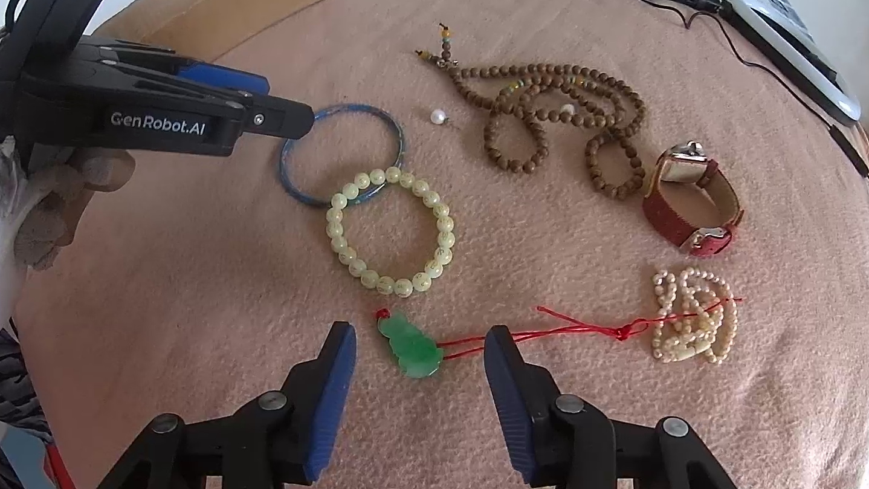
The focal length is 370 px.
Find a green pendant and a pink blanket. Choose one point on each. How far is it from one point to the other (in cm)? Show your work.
Green pendant: at (417, 352), depth ≈ 14.1 cm
Pink blanket: at (195, 281), depth ≈ 16.6 cm
Offset across the image ≈ 11.6 cm
Depth offset = 16.6 − 14.1 = 2.5 cm
Distance = √(offset across the image² + depth offset²) = √(11.6² + 2.5²) = 11.9 cm
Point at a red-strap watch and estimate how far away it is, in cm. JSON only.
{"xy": [685, 161], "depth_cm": 15.7}
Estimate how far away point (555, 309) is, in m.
0.14
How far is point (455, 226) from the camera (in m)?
0.17
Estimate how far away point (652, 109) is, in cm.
19.8
